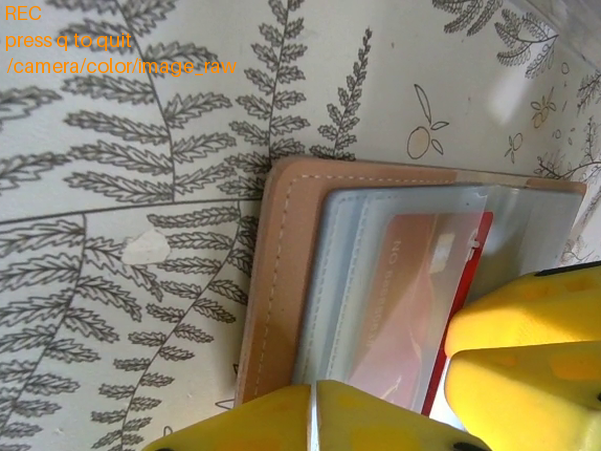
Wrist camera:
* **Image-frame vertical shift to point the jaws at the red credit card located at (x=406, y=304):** Up
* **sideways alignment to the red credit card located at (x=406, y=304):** 25 mm to the right
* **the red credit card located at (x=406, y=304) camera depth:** 108 mm
